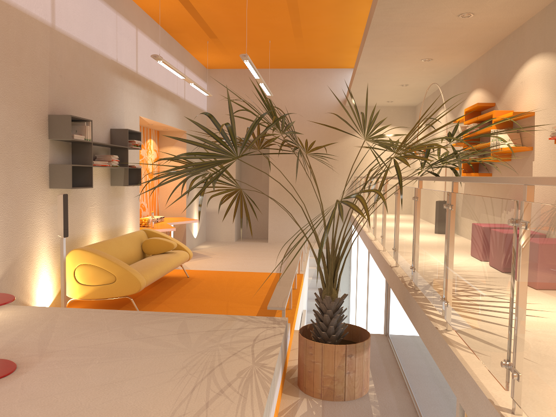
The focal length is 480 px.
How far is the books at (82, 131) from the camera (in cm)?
558.2
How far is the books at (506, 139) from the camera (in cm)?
535.0
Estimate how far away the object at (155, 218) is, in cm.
929.7
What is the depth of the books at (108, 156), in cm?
622.4
